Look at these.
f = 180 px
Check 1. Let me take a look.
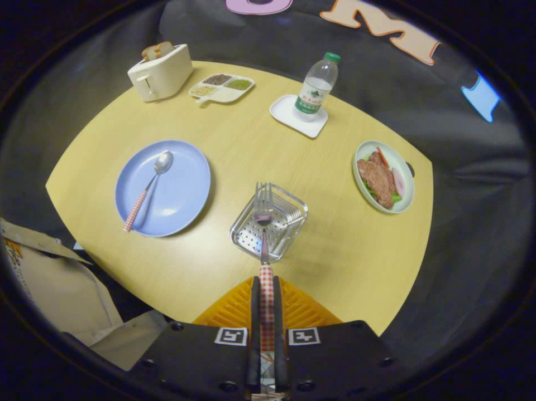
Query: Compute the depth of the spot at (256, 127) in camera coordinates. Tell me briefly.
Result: Depth: 15.7 inches.
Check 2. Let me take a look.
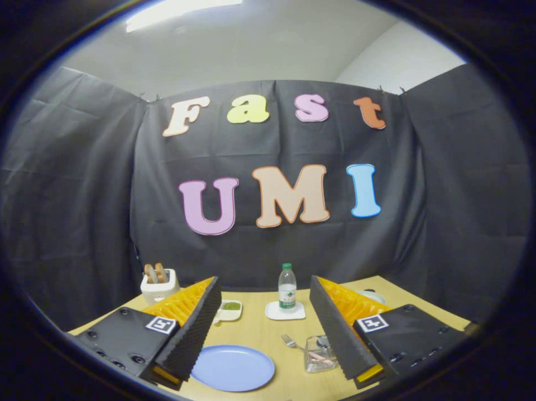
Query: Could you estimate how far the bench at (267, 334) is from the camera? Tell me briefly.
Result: It's 16.1 inches away.
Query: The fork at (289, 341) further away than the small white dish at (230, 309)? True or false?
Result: false
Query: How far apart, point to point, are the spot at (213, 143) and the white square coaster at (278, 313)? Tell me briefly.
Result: I get 36.2 inches.
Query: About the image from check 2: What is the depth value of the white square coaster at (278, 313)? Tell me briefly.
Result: The white square coaster at (278, 313) sits about 20.6 inches away.
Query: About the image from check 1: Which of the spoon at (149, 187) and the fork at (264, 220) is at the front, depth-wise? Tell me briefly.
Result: It looks like the fork is nearer.
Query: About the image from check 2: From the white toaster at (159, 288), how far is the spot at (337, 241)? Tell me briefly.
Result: I get 30.3 inches.
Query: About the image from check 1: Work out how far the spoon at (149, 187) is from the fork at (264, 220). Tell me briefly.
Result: 10.8 inches
